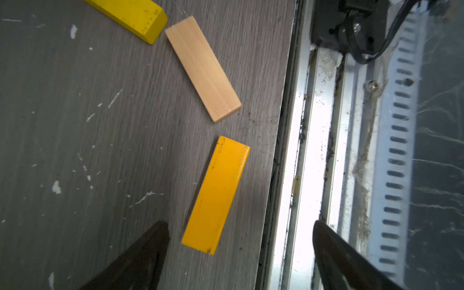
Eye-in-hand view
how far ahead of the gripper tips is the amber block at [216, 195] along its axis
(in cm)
roughly 4.1 cm
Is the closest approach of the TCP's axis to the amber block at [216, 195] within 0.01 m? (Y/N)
N
